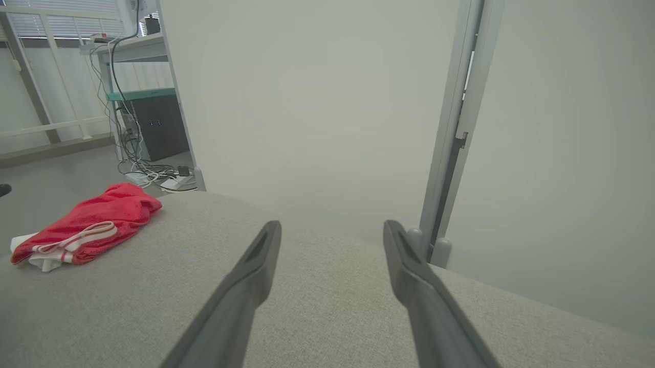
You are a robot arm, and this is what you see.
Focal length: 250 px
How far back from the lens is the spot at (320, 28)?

The range from the camera to the spot at (320, 28) is 605mm.

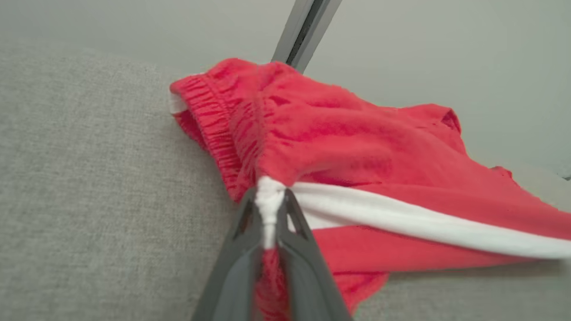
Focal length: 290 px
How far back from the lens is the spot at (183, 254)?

The range from the camera to the spot at (183, 254) is 117mm.

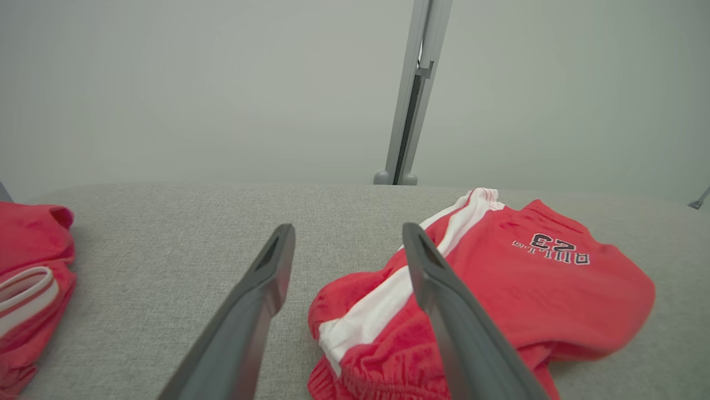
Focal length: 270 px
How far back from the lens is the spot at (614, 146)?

The range from the camera to the spot at (614, 146) is 720mm.

